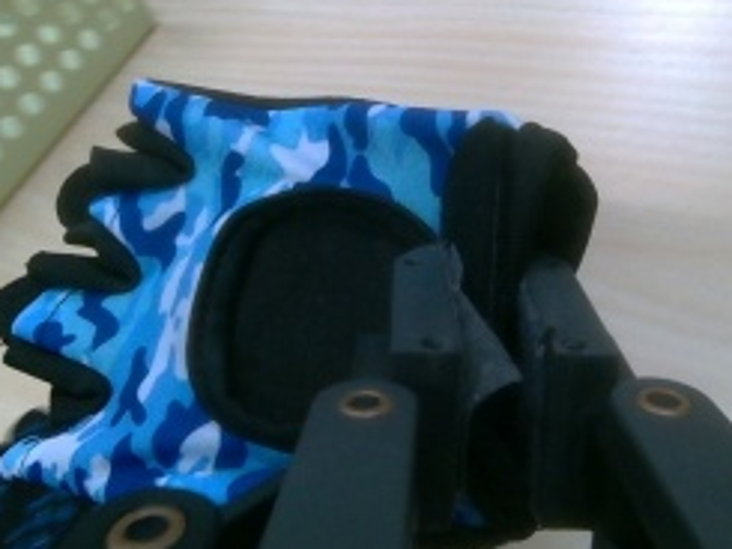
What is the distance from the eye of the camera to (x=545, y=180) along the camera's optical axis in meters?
0.097

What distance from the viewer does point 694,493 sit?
55 millimetres

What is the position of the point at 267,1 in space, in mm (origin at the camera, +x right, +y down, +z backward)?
(-49, -136, -323)

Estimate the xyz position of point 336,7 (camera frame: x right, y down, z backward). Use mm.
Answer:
(-14, -126, -304)

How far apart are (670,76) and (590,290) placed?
0.094 metres

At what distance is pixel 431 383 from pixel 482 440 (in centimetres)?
1.8

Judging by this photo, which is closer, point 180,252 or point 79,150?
point 180,252

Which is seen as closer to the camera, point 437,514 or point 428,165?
point 437,514

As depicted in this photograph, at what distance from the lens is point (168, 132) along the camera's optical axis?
140 millimetres

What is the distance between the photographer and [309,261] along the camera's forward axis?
0.112 meters

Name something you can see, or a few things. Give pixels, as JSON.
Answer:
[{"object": "blue camouflage glove", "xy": [228, 195]}]

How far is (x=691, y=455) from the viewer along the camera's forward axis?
0.060 metres

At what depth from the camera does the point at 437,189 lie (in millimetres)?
114

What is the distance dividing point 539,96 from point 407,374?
190 millimetres

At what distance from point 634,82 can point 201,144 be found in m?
0.166

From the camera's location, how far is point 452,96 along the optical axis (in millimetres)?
249

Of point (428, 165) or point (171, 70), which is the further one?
point (171, 70)

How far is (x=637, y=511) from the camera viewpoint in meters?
0.061
